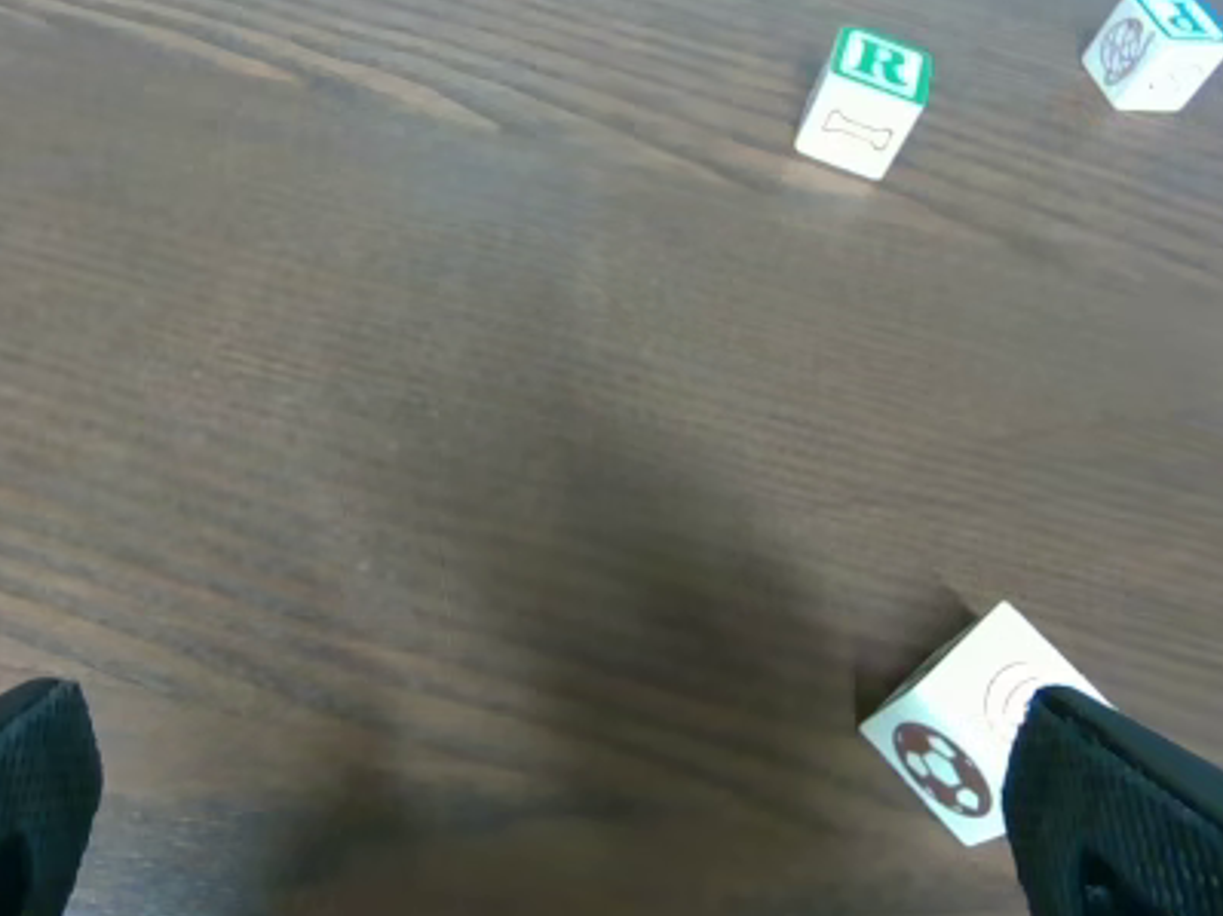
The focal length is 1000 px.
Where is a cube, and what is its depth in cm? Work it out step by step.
Pixel: (875, 81)
Edge pixels: (842, 166), (890, 40)
Size in the image = sqrt((890 - 842)^2 + (166 - 40)^2) = 135 px
True size ≈ 4.0 cm
Distance from the camera = focal length * true size / size in the image = 1000 * 4.0 / 135 = 29.6 cm
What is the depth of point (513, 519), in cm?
22.5
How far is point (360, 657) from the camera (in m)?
0.202
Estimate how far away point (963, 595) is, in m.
0.232
